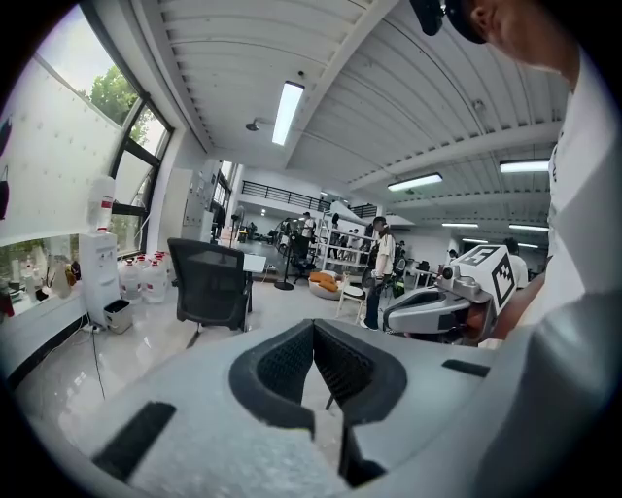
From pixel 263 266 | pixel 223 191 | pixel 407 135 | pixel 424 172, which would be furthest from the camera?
pixel 223 191

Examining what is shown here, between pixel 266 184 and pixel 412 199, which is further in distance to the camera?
pixel 266 184

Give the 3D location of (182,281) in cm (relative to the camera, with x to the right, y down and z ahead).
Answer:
(-88.0, 22.7, 80.7)

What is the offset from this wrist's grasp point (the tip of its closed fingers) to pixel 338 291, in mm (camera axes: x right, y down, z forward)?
(544, 791, 2697)

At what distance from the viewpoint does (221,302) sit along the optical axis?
885 millimetres

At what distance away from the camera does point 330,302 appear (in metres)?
2.708

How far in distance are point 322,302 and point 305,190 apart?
3884 mm

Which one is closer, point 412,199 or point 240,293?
point 240,293

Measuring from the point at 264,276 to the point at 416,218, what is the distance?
4.844 m

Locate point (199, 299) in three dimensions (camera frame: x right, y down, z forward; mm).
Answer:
(-767, 351, 848)

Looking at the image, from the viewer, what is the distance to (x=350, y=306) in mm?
2596

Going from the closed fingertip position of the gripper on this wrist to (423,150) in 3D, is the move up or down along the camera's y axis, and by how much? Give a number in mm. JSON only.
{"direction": "up", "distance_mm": 1711}

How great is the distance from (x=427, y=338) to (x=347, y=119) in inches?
101.74

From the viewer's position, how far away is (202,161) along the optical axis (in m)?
2.700

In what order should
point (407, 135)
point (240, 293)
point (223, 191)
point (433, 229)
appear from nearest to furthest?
point (240, 293)
point (407, 135)
point (433, 229)
point (223, 191)

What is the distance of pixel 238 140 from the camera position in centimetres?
258.1

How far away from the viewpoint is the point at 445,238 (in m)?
3.623

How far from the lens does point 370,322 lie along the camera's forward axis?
185.8 cm

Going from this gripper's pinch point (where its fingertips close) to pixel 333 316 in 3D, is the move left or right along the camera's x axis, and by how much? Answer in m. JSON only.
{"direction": "right", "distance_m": 0.353}

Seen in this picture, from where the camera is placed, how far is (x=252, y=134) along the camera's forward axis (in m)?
2.364

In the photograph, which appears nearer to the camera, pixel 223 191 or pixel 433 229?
pixel 433 229

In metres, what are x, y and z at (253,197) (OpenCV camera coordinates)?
(-1.898, -1.675, 4.541)

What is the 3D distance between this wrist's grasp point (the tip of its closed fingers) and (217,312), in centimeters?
108.2

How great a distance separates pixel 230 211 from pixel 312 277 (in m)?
3.796

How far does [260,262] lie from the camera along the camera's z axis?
1573 mm

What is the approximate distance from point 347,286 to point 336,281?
95.2 cm

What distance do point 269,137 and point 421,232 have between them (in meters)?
5.166
